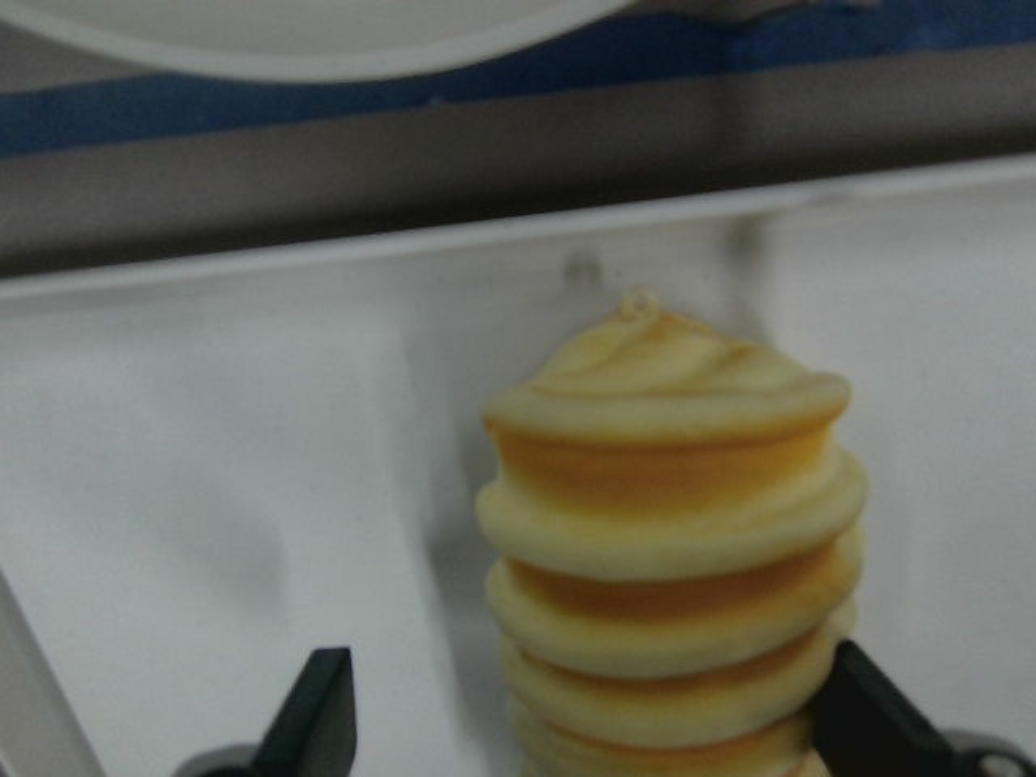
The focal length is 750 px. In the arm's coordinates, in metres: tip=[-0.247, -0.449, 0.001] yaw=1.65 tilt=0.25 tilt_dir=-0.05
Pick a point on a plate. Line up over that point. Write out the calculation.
Plate: pixel (238, 39)
Where the gripper would land: (575, 639)
Offset right in the picture: about -0.044 m
Offset up in the picture: about 0.120 m
Picture right, in the arm's axes = (cos(yaw), sin(yaw)) = (cos(1.65), sin(1.65)) = (-0.079, 0.997)
Picture up, in the arm's axes = (-sin(yaw), cos(yaw)) = (-0.997, -0.079)
Move = offset right * picture right + offset up * picture up = -0.044 * (-0.079, 0.997) + 0.120 * (-0.997, -0.079) = (-0.116, -0.053) m
Goal = tip + move = (-0.247, -0.449) + (-0.116, -0.053) = (-0.363, -0.502) m
Length of the move = sqrt((-0.116)^2 + (-0.053)^2) = 0.128 m
Already lined up (within 0.02 m)? 0.128 >= 0.02, so no
